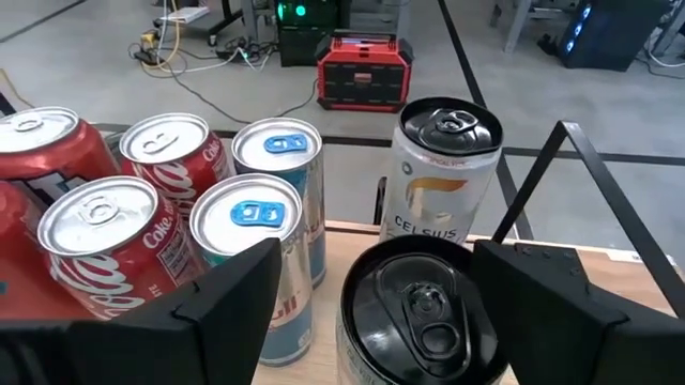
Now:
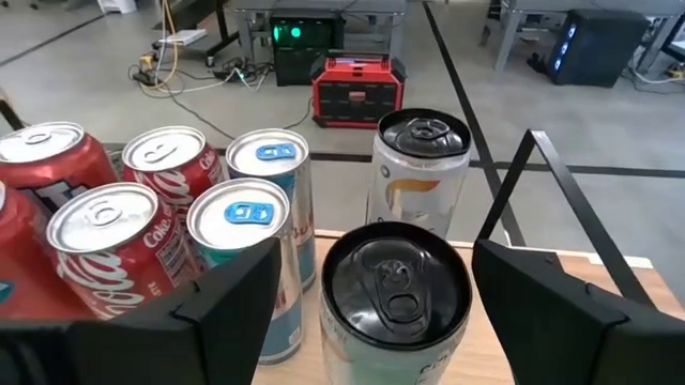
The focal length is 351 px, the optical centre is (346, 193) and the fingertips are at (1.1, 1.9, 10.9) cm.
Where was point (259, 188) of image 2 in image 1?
[268, 185]
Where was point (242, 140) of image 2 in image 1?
[249, 130]
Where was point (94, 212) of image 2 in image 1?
[89, 209]
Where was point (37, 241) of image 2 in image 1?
[30, 237]
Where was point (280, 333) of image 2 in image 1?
[289, 337]
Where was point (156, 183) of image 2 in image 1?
[157, 176]
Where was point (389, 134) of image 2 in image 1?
[411, 126]
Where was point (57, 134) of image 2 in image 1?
[49, 120]
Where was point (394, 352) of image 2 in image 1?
out of view
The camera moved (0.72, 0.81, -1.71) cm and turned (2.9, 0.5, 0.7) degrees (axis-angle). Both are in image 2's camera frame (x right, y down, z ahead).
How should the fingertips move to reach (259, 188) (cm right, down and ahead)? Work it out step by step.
Same point in image 1: (268, 185)
Lens distortion: small
Corrected for the turn = (268, 185) rotated by (-2.9, -0.5, -0.7) degrees = (265, 204)
Disparity in y = 204 - 188 = 16 px
Pixels from centre = 204 - 193 = 11 px
Depth = (focal length * move down - pixels from centre * move ahead) / disparity = (351 * 0.81 - 11 * (-1.71)) / 16 = (284.31 - (-18.81)) / 16 = 303.12 / 16 = 18.9 cm
Right of the camera = (x - centre x) * depth / focal length = (259 - 346) * 18.9 / 351 = -4.7 cm
Down from the camera = (y - centre y) * depth / focal length = (188 - 193) * 18.9 / 351 = -0.3 cm
From the fingertips = (right, down, depth) - fingertips = (-4.7, -0.3, 18.9) - (1.1, 1.9, 10.9) = (-5.8, -2.2, 8.0) cm
Between the fingers? no
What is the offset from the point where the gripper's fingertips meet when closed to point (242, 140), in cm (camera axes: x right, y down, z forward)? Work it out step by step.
Same point in image 1: (249, 130)
Lens distortion: small
Corrected for the turn = (249, 130) rotated by (-2.9, -0.5, -0.7) degrees = (246, 149)
Disparity in y = 149 - 140 = 9 px, too small to triangulate
Depth by eye: about 22.7 cm
Right of the camera = (x - centre x) * depth / focal length = (242 - 346) * 22.7 / 351 = -6.7 cm
Down from the camera = (y - centre y) * depth / focal length = (140 - 193) * 22.7 / 351 = -3.4 cm
From the fingertips = (right, down, depth) - fingertips = (-6.7, -3.4, 22.7) - (1.1, 1.9, 10.9) = (-7.8, -5.3, 11.8) cm
Between the fingers? no
